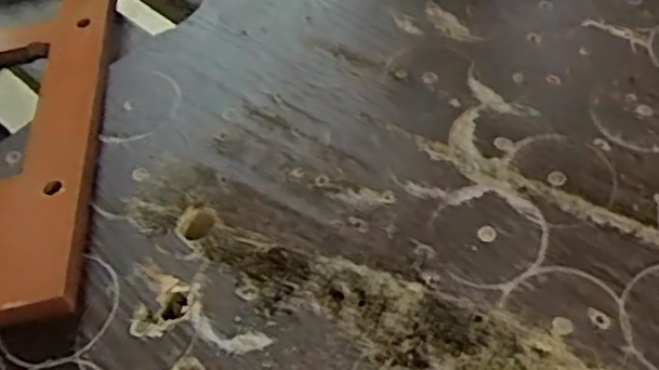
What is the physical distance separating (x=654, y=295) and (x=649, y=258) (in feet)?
0.038

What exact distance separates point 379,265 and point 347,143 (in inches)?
1.89

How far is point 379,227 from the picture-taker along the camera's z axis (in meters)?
0.224

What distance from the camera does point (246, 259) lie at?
0.221 meters

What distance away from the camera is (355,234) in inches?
8.82

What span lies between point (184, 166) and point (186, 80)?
0.137 feet

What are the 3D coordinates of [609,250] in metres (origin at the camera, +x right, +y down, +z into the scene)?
(0.081, 0.018, 0.210)

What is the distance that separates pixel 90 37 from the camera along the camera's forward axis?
0.284 m

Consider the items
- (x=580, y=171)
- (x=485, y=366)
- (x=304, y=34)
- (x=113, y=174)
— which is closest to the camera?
(x=485, y=366)

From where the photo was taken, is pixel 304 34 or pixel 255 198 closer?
pixel 255 198

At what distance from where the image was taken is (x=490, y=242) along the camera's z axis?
0.216 m

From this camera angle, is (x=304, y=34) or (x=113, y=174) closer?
(x=113, y=174)

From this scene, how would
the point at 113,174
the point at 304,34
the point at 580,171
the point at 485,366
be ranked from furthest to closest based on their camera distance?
the point at 304,34 → the point at 113,174 → the point at 580,171 → the point at 485,366

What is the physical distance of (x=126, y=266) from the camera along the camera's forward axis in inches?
8.95

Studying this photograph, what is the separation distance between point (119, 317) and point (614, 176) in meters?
0.152

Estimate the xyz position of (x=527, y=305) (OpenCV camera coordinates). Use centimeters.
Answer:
(5.4, 3.2, 20.3)

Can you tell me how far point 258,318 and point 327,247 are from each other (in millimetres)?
29

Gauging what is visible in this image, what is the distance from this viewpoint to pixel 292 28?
0.284m

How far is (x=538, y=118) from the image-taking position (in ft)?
0.790

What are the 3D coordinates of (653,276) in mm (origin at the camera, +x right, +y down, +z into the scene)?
(90, 25, 203)

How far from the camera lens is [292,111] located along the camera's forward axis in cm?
25.6

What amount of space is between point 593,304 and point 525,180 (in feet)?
0.145
